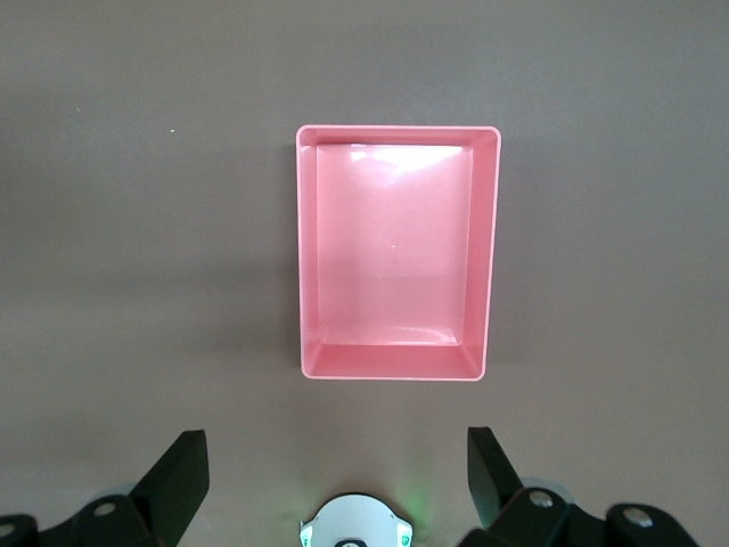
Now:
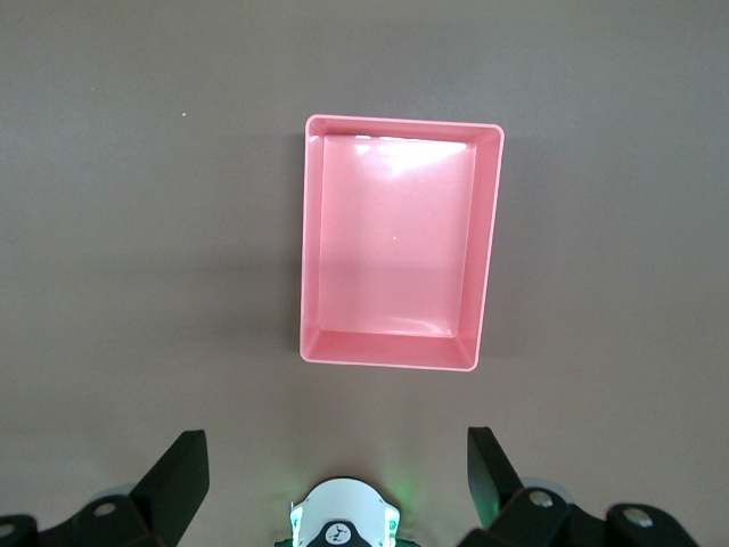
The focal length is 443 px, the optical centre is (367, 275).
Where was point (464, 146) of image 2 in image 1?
[460, 149]
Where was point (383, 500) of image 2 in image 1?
[394, 516]
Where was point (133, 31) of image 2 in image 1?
[117, 48]
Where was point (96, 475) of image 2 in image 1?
hidden
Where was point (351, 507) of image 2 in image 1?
[362, 525]
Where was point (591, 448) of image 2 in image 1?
[606, 452]
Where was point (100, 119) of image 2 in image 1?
[87, 139]
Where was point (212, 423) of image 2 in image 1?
[215, 444]
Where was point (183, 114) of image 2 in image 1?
[172, 131]
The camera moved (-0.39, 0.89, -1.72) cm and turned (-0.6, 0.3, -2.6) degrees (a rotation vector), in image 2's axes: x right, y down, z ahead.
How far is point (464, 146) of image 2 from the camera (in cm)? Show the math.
Same point in image 1: (460, 149)
Lens distortion: small
Corrected for the turn = (460, 149) rotated by (0.6, -0.3, 2.6) degrees = (464, 148)
Shift in y = 148 - 146 = 2 px, too small to triangulate
Depth: about 62.6 cm
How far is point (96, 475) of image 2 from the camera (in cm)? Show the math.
Same point in image 1: hidden, so can't triangulate
Depth: about 77.6 cm
